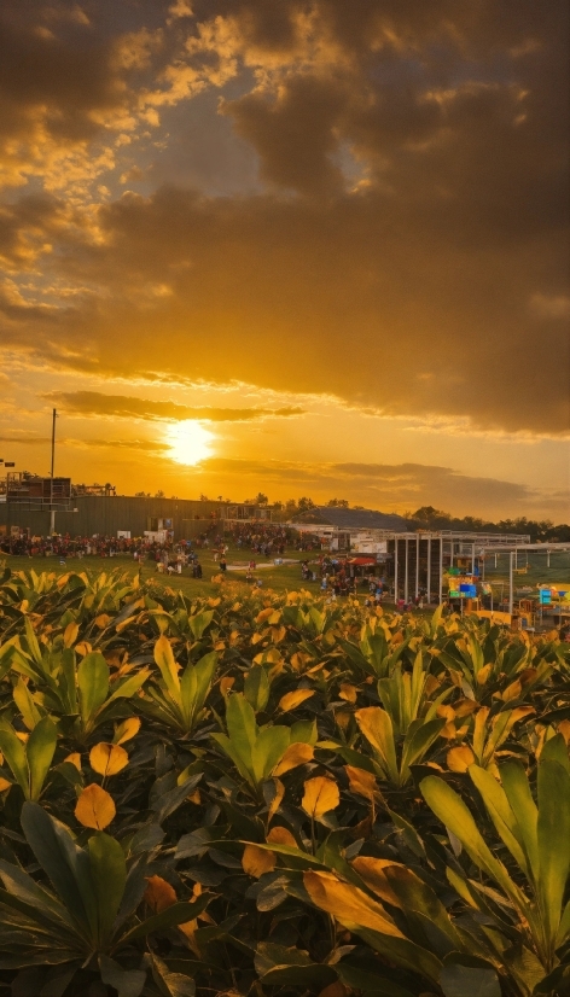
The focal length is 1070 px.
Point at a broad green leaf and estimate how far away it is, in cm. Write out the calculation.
Position in the image: (62, 863)
Edge pixels: (29, 803), (94, 928)
Size in pixels = √((94 - 29)² + (928 - 803)²) = 141 px
True size ≈ 18.7 cm
Distance from the camera = focal length × true size / size in pixels = 1070 × 18.7 / 141 = 141.9 cm
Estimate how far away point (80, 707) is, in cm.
151.5
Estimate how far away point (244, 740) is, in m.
1.460
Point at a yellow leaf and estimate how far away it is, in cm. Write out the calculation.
Position in the image: (348, 903)
Edge pixels: (303, 876), (403, 936)
Size in pixels = √((403 - 303)² + (936 - 876)²) = 117 px
True size ≈ 15.2 cm
Distance from the camera = focal length × true size / size in pixels = 1070 × 15.2 / 117 = 139.0 cm
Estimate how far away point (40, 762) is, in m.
1.459
